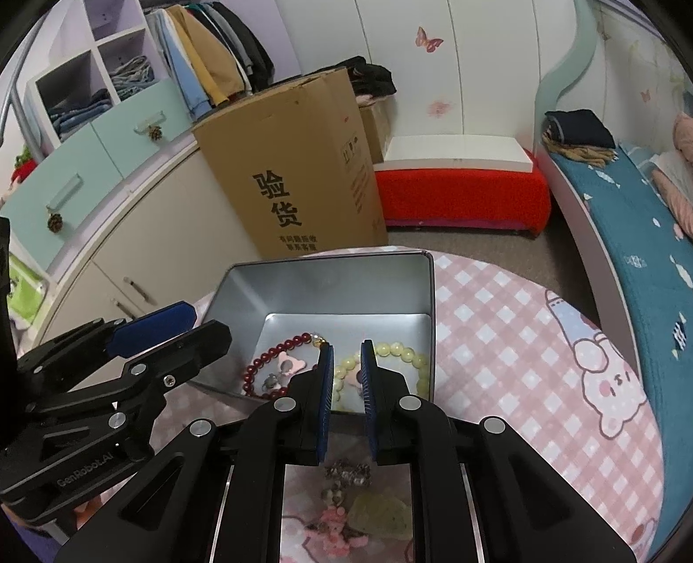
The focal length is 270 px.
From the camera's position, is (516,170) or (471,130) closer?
(516,170)

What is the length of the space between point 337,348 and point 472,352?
10.1 centimetres

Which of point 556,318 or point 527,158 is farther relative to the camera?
point 527,158

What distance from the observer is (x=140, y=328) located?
119mm

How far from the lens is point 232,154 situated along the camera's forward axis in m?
0.73

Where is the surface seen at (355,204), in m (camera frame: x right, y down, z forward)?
(0.028, -0.248, 0.851)

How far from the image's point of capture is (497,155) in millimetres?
939

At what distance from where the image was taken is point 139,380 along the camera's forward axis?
0.234 feet

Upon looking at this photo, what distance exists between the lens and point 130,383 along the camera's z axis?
0.224 feet

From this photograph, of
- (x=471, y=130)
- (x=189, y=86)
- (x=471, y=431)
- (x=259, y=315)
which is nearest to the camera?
(x=471, y=431)

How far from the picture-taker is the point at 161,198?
2.161ft

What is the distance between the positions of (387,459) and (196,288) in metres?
0.93

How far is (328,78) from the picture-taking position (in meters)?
0.62

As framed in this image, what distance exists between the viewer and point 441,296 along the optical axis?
212 mm

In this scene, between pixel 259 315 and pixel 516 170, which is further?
pixel 516 170

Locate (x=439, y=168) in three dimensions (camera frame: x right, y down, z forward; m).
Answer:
(0.385, -0.467, 1.015)

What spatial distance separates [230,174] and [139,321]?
829 mm

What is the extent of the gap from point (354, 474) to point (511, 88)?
1.48 meters

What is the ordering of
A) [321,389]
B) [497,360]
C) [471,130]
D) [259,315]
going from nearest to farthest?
1. [321,389]
2. [497,360]
3. [259,315]
4. [471,130]

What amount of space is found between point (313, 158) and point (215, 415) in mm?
681

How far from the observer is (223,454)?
6.1 centimetres

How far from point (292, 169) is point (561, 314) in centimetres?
74.8

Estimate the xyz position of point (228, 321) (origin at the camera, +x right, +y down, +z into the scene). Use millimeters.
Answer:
(-88, 29, 188)
